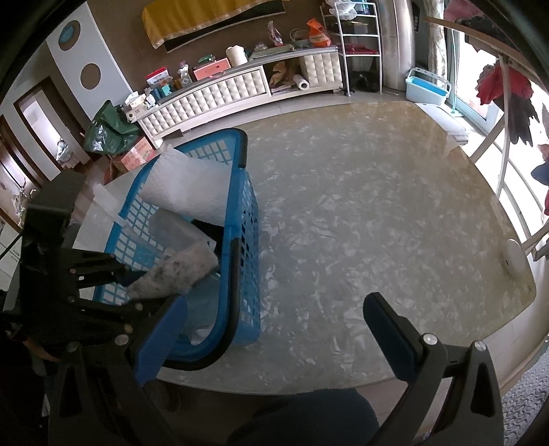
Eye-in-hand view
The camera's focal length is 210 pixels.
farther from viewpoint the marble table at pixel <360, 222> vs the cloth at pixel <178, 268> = The marble table
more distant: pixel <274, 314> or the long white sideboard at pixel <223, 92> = The long white sideboard at pixel <223, 92>
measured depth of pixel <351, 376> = 7.0 inches
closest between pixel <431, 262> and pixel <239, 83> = Pixel <431, 262>
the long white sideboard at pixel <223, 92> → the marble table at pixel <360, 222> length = 59.2 inches
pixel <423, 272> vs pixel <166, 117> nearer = Pixel <423, 272>
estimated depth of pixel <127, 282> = 6.3 inches
